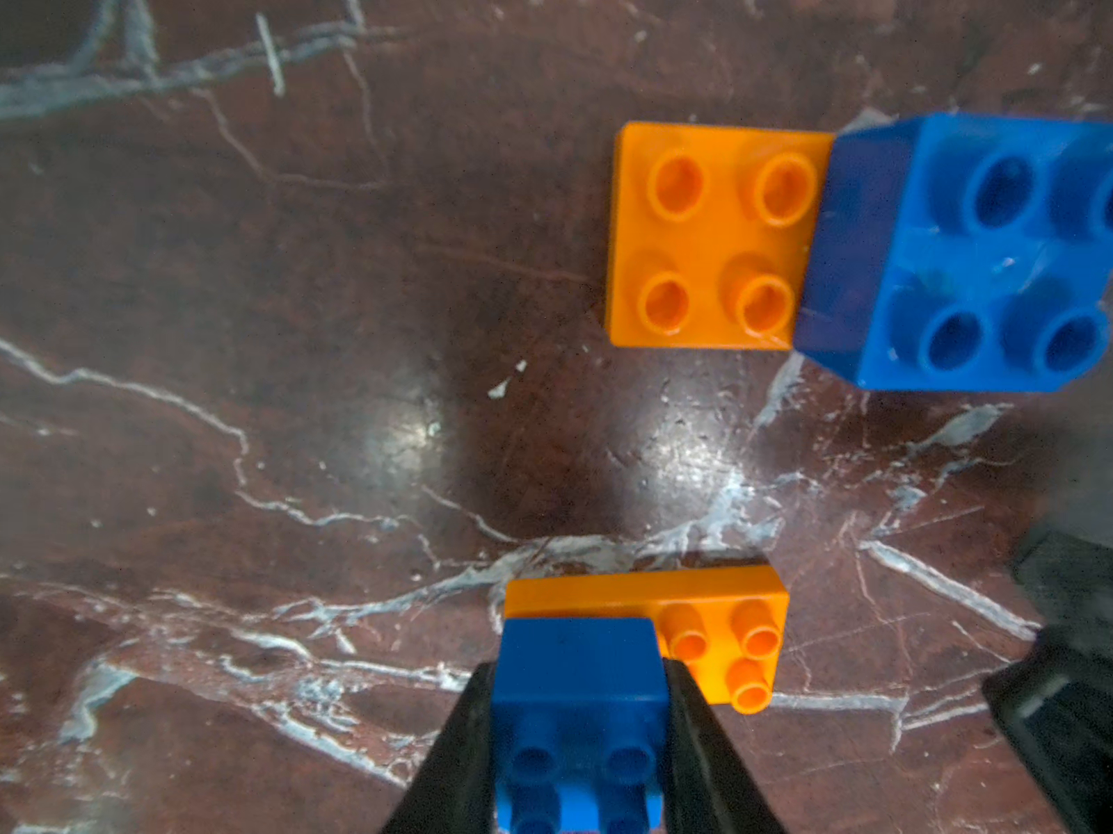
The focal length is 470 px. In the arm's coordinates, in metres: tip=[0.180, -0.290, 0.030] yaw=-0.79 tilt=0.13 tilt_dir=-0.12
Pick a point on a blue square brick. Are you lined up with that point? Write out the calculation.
Blue square brick: at (574, 649)
Spot straight below the gripper: (576, 680)
Offset right in the picture ~ -0.001 m
Offset up in the picture ~ 0.009 m
Picture right, in the arm's axes = (cos(yaw), sin(yaw)) = (cos(-0.79), sin(-0.79)) = (0.704, -0.710)
Picture up, in the arm's axes = (-sin(yaw), cos(yaw)) = (0.710, 0.704)
Move = offset right * picture right + offset up * picture up = -0.001 * (0.704, -0.710) + 0.009 * (0.710, 0.704) = (0.006, 0.007) m
Goal = tip + move = (0.180, -0.290) + (0.006, 0.007) = (0.186, -0.283) m
Distance to move = sqrt(0.006**2 + 0.007**2) = 0.009 m
Lined up (within 0.02 m)? 0.009 < 0.02, so yes
